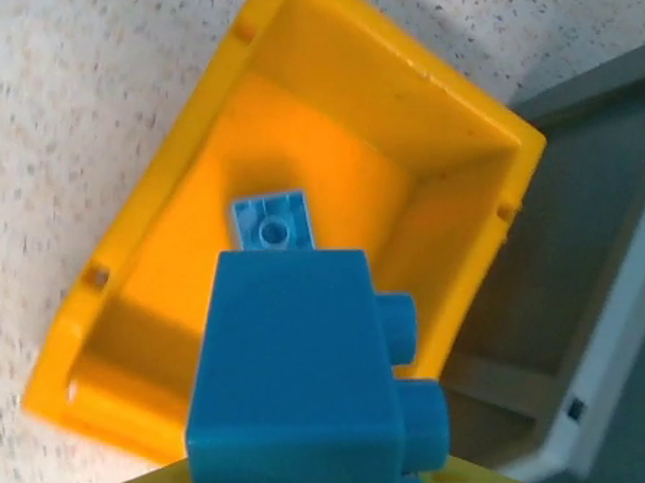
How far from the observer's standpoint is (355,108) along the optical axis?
0.244m

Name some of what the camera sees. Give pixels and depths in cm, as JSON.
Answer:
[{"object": "yellow bin", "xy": [182, 244], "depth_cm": 24.2}, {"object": "light blue brick", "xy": [290, 359], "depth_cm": 5.4}]

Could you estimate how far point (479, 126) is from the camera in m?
0.211

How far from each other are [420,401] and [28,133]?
8.74 inches

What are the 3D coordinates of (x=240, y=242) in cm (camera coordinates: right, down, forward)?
(-3.4, 0.1, 23.0)

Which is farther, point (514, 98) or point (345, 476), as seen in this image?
point (514, 98)

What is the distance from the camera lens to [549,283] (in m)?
0.207

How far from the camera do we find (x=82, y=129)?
23.4 cm

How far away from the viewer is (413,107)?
0.725 ft

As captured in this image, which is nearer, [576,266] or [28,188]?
[576,266]

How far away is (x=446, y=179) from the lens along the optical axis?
0.822 feet

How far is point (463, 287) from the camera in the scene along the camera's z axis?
0.201 meters

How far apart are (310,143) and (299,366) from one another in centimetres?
21.8

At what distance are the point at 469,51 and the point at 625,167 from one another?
0.404 feet

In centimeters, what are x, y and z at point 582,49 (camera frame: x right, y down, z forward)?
(14.7, -10.8, 32.5)

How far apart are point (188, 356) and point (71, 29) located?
146 millimetres

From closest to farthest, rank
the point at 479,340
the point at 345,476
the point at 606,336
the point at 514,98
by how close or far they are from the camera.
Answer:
the point at 345,476 < the point at 606,336 < the point at 479,340 < the point at 514,98

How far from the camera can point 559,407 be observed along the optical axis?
16.7 centimetres
